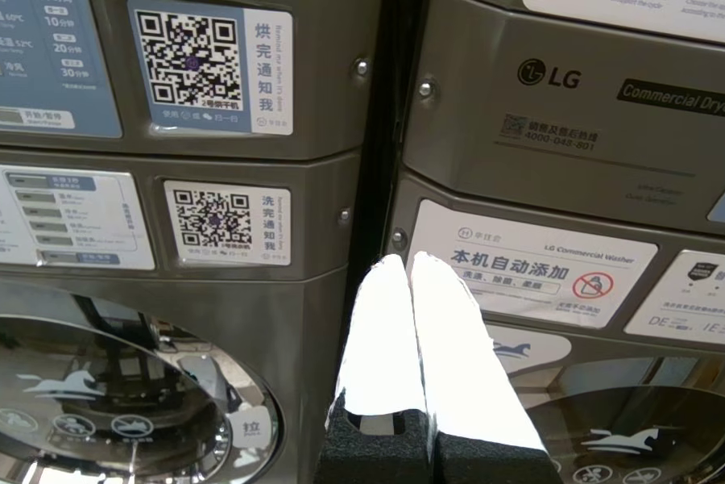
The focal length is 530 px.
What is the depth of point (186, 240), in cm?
46.1
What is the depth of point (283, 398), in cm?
67.2
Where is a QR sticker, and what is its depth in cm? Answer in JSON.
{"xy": [189, 43], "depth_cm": 33.5}
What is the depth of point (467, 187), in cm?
39.5
